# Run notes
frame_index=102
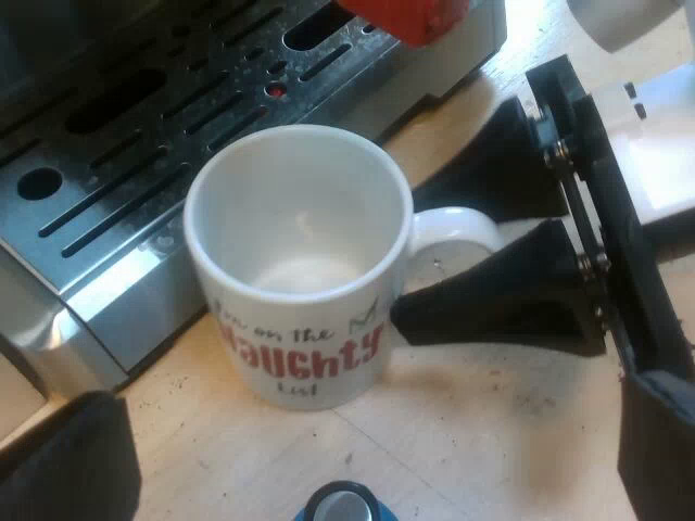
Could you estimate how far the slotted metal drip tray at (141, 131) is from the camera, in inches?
Around 12.0 inches.
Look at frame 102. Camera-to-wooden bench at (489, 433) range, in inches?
The camera is 11.2 inches from the wooden bench at (489, 433).
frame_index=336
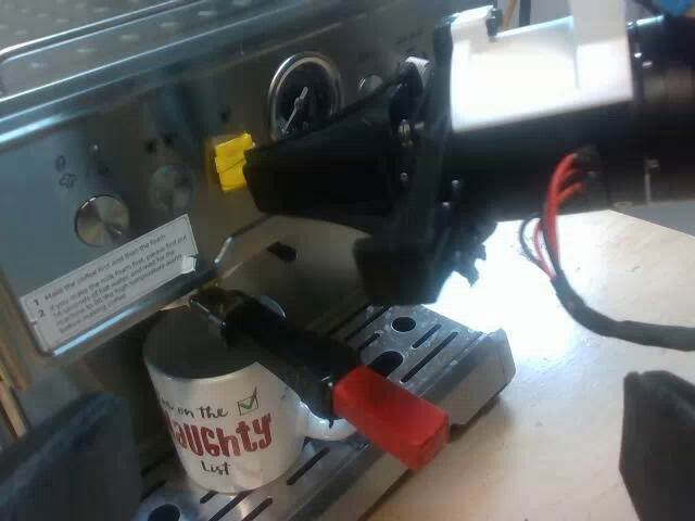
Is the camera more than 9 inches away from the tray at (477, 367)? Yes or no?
Yes
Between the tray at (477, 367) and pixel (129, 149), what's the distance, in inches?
That's roughly 12.4 inches.
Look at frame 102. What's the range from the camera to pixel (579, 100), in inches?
Looks like 8.8 inches.
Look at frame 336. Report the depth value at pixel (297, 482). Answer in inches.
Approximately 15.7 inches.
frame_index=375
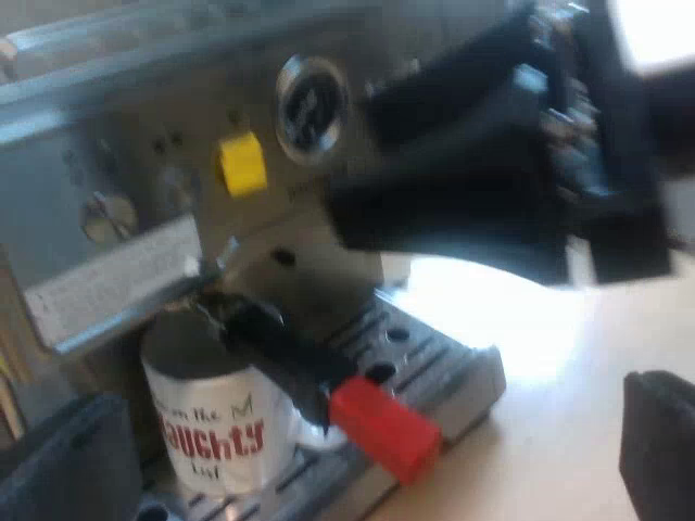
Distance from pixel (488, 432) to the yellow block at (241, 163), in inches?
Just about 12.7 inches.
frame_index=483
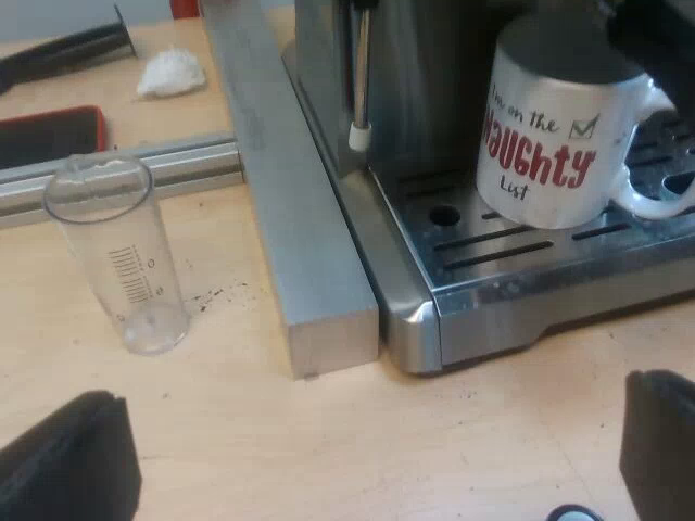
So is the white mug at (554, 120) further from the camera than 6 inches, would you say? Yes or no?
Yes
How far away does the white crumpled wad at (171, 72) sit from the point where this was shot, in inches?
Maybe 22.9 inches.
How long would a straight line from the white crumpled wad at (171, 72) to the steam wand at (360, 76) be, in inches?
approx 11.0 inches
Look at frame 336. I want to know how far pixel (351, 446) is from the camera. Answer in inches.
About 16.5 inches from the camera.
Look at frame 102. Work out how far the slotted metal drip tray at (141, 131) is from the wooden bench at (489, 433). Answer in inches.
The distance is about 8.1 inches.
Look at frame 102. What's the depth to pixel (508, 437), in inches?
I'd estimate 11.2 inches.
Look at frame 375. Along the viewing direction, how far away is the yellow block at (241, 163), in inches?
10.7 inches, roughly.
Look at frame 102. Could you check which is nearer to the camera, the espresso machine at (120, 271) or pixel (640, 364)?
I'd say pixel (640, 364).
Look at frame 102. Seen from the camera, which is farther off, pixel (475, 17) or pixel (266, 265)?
I'd go with pixel (475, 17).
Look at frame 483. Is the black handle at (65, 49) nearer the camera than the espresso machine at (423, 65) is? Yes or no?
No
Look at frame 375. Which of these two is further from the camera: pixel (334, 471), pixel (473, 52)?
Pixel (334, 471) sits farther back.
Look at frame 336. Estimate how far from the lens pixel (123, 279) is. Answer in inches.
Depth: 10.0 inches.
